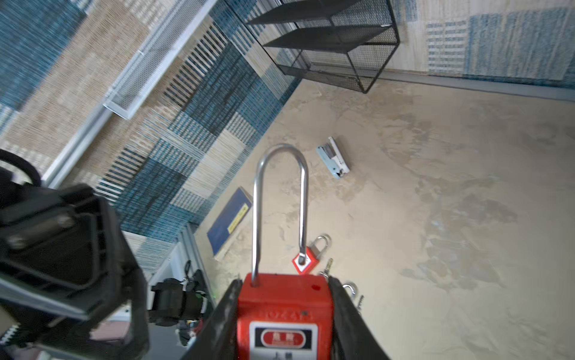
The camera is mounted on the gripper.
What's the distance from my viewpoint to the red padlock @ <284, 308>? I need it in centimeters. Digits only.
7.6
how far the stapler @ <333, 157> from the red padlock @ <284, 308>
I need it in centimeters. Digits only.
42.3
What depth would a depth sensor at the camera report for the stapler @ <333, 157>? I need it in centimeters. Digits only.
47.4
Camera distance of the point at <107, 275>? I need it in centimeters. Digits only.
11.8
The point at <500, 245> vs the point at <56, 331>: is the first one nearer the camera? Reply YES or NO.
NO
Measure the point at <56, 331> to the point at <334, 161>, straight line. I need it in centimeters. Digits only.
44.6
